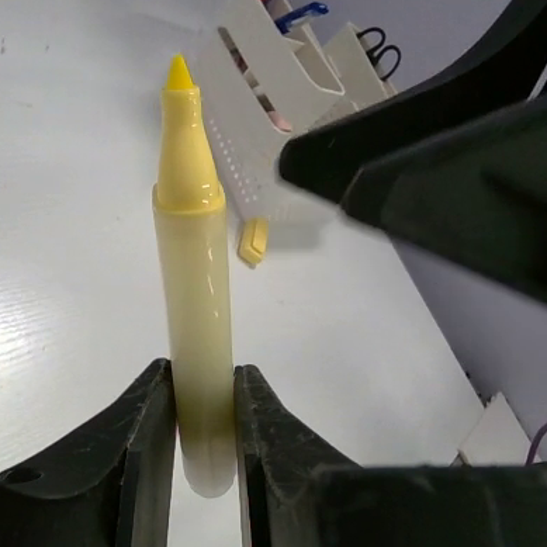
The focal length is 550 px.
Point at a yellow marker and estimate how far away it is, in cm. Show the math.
Pixel: (187, 198)
Opposite edges: (164, 279), (228, 274)
Apparent size = √((228 - 164)² + (279 - 274)²) = 64 px
Physical size ≈ 1.3 cm
Depth = focal length · physical size / apparent size = 550 · 1.3 / 64 = 11.2 cm
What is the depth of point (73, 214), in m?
0.396
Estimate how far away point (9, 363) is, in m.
0.317
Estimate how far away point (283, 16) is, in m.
0.427
